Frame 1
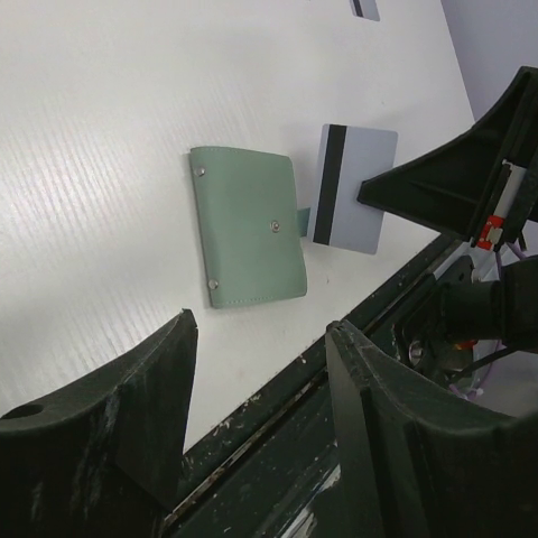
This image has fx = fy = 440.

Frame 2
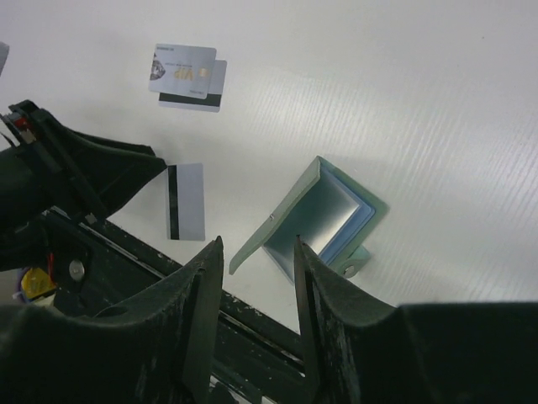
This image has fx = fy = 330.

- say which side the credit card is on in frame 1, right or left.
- right
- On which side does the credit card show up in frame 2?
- left
